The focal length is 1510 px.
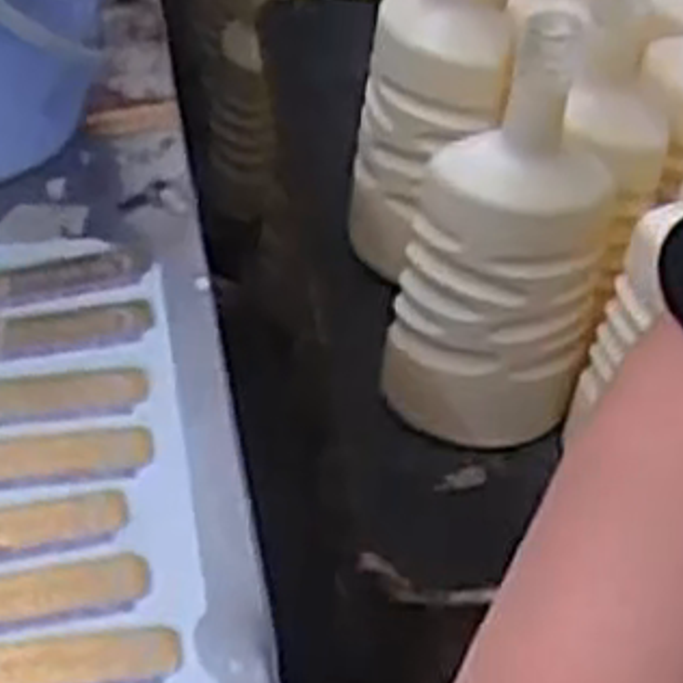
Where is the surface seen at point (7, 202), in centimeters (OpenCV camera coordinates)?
(-13.5, -5.7, 60.8)

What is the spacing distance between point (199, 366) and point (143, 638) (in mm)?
125

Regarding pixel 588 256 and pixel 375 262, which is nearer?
pixel 588 256

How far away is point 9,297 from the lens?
57.4 cm

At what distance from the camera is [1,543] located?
19.02 inches

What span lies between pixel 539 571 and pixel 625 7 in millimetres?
501

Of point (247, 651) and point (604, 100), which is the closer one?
point (247, 651)

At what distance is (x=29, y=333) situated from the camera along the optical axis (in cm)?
55.9

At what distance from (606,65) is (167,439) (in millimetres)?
395

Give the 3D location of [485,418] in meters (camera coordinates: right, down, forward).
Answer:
(0.082, 0.044, 0.866)

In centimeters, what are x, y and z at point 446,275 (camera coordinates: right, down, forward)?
(5.5, -3.5, 80.0)

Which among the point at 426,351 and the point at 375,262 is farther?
the point at 375,262

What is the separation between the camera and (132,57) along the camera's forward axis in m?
0.689

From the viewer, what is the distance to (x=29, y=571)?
1.561ft

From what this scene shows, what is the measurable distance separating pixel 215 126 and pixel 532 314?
0.727 metres

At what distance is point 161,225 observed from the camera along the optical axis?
60.5 centimetres

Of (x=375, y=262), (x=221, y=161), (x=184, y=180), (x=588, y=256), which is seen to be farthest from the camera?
(x=221, y=161)

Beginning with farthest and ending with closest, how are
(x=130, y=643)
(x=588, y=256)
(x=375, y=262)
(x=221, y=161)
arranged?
1. (x=221, y=161)
2. (x=375, y=262)
3. (x=588, y=256)
4. (x=130, y=643)

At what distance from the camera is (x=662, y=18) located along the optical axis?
865 millimetres

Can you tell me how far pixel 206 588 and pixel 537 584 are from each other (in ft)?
0.499

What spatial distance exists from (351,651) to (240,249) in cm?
54.3

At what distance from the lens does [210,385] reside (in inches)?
21.72

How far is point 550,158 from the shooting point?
753 mm
